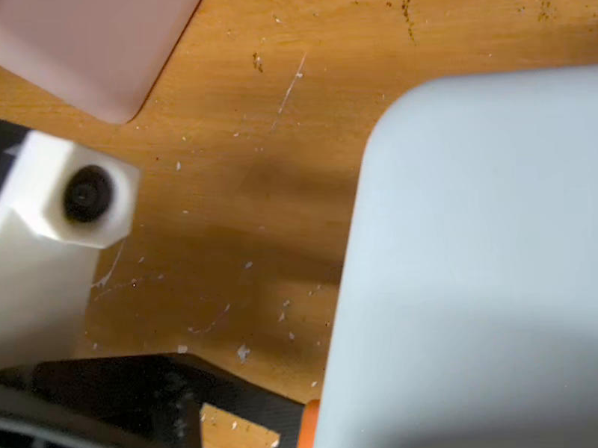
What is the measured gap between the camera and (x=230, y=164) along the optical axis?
36.7 centimetres

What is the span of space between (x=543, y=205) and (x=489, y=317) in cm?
2.5

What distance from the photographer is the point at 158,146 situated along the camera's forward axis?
413mm

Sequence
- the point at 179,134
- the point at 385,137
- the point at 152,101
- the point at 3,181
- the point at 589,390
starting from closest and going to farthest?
the point at 589,390, the point at 385,137, the point at 3,181, the point at 179,134, the point at 152,101

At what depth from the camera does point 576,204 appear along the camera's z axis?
9.6 cm

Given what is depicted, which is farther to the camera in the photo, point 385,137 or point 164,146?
point 164,146

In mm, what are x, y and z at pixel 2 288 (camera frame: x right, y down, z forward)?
(-84, 18, 162)

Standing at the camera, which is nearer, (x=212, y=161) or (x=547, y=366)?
(x=547, y=366)

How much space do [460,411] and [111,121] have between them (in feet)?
1.31

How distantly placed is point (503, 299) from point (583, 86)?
0.156 feet

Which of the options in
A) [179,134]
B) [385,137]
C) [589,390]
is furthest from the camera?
[179,134]

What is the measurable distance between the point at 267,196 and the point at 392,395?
24.5 cm

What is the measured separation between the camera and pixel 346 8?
0.35 metres

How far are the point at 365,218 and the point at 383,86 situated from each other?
212mm

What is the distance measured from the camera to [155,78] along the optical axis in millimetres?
433

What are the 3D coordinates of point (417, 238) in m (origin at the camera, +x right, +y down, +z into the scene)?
(0.028, 0.003, 0.112)

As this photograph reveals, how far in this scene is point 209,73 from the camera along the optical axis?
406mm

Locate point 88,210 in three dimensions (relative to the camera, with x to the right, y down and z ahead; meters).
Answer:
(-0.064, -0.004, 0.172)

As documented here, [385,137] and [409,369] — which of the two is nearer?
[409,369]

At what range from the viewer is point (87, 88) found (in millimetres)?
406

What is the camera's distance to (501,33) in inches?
11.12

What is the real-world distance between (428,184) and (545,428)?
0.06 metres

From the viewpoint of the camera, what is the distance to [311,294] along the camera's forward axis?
0.30 m
